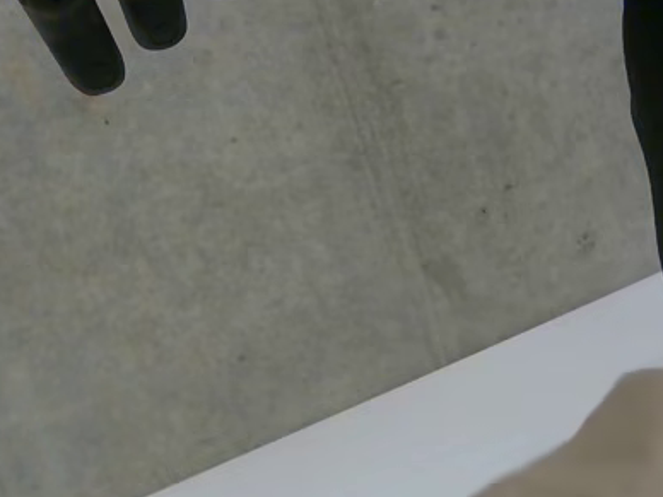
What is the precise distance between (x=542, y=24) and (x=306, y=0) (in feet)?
0.870

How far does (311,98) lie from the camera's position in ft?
2.278

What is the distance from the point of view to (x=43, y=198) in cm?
65.7

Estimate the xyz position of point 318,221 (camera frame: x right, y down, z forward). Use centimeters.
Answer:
(-1.3, -2.9, 71.3)

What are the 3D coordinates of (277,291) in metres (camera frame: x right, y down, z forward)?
(-0.056, 0.045, 0.715)

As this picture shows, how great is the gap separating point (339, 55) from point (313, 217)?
171mm

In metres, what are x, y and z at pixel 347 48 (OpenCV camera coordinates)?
(0.017, -0.208, 0.695)

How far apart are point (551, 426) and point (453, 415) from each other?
104 mm

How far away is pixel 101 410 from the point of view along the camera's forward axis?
69.6 centimetres

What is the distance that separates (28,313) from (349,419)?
13.47 inches

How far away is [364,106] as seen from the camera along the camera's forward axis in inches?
27.82

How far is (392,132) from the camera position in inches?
28.18

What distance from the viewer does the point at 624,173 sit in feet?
2.554

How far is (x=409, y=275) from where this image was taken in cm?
74.2

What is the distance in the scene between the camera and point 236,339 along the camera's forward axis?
0.713m

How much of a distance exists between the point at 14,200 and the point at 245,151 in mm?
225

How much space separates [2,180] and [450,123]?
1.494 ft

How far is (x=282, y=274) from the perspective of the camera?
0.713 metres
